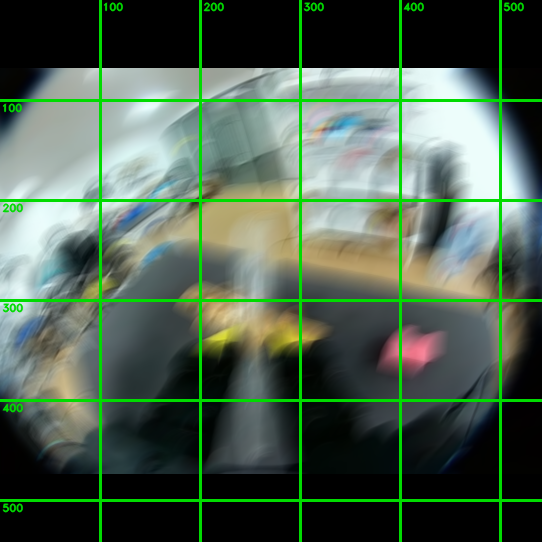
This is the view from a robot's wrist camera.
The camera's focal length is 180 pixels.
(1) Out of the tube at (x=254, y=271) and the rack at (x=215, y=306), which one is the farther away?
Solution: the rack
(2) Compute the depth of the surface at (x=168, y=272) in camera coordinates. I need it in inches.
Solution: 21.6 inches
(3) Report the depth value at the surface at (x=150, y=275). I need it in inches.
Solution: 22.3 inches
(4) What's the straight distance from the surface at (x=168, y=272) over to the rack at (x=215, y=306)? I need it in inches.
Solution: 13.7 inches
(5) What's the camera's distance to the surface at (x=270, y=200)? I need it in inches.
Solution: 112.6 inches
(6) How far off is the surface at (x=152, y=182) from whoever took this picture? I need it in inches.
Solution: 150.3 inches
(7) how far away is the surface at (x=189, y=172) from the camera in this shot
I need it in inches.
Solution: 170.2 inches
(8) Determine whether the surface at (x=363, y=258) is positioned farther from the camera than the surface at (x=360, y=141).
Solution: yes
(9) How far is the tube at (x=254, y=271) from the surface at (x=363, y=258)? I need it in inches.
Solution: 62.6 inches
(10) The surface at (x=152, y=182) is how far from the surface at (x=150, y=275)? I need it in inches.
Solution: 184.6 inches
